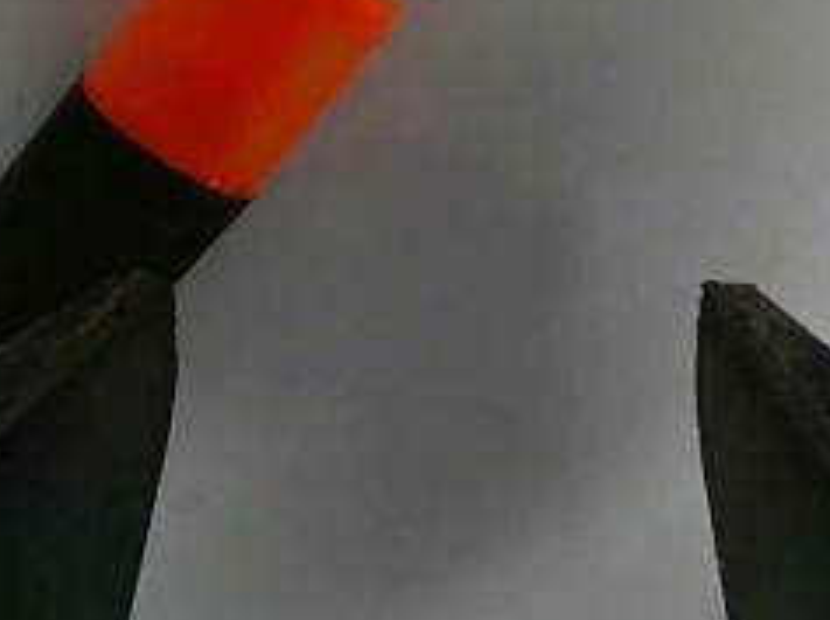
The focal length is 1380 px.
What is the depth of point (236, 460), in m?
0.214
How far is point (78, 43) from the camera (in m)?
0.178
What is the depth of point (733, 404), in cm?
12.8
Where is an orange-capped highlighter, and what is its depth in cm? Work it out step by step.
Position in the image: (236, 40)
Edges: (29, 146), (180, 272)
Apparent size = sqrt((180 - 29)^2 + (272 - 146)^2) = 197 px
Actual size: about 2.5 cm
Depth = focal length * actual size / apparent size = 1380 * 2.5 / 197 = 17.5 cm
